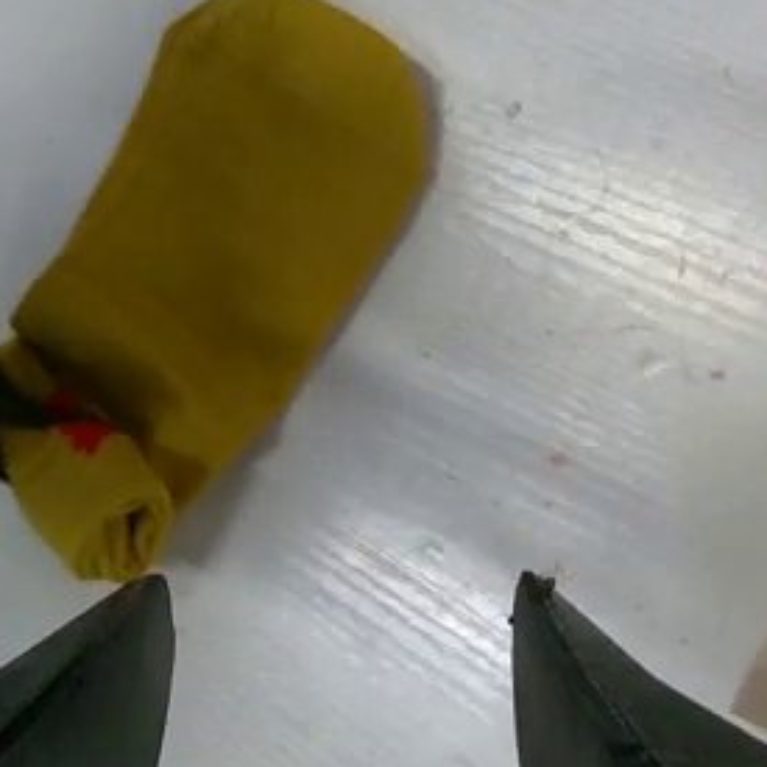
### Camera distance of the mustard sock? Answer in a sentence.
I'd estimate 11 inches.

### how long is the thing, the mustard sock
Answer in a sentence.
I'd guess 6 inches.

